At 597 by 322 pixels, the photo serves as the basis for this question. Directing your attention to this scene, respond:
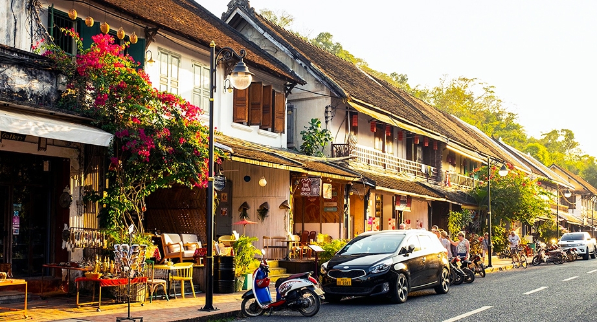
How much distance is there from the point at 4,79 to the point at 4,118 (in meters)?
1.41

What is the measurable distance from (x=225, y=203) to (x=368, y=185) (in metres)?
4.63

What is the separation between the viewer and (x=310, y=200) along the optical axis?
77.8 feet

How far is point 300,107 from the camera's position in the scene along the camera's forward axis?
2542cm

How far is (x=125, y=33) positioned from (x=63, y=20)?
5.89ft

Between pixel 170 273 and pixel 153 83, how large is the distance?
15.8 feet

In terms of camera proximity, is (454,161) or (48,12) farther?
(454,161)

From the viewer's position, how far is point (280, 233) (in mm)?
20078

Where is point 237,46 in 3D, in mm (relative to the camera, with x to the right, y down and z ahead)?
(-1873, -3535, 21328)

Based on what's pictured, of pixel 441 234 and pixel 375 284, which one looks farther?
pixel 441 234

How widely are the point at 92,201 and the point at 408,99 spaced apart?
2607 centimetres

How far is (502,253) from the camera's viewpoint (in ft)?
113

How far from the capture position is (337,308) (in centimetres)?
1376

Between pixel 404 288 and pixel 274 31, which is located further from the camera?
pixel 274 31

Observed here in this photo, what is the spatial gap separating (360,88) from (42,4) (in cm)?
1666

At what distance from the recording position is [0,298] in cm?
1231

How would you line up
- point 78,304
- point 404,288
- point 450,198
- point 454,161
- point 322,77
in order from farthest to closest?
point 454,161 > point 450,198 > point 322,77 > point 404,288 > point 78,304

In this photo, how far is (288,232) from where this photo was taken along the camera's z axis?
20.0 meters

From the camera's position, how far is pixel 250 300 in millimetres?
14023

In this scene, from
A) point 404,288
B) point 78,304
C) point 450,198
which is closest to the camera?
point 78,304

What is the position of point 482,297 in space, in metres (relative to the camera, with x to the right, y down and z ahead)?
(4.05, 3.02, 15.23)

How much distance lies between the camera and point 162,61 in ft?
55.9

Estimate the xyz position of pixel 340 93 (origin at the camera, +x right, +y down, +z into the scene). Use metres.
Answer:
(1.46, -2.36, 24.06)
